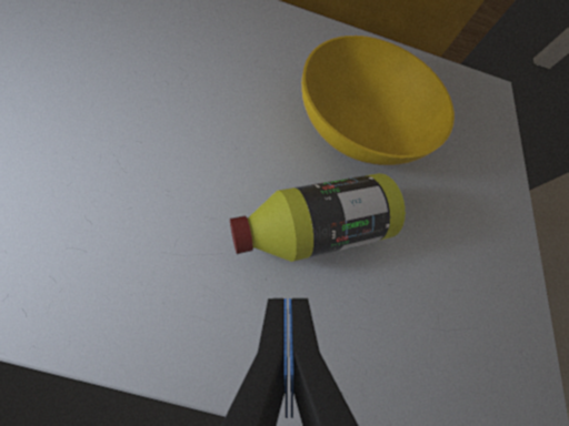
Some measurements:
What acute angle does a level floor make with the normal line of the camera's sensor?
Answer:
65 deg.
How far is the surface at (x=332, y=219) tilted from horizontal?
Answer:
22 deg.
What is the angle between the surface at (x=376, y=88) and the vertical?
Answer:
48 deg.
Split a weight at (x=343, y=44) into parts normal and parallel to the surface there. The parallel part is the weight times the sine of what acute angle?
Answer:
79 deg.
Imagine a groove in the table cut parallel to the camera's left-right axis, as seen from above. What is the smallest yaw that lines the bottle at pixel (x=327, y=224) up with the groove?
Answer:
16 deg.
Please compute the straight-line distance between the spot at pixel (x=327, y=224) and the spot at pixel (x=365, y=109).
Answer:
20.3 centimetres.
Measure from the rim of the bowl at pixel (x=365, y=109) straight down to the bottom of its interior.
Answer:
5.4 centimetres.
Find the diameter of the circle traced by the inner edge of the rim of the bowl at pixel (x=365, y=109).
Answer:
16.0 centimetres.
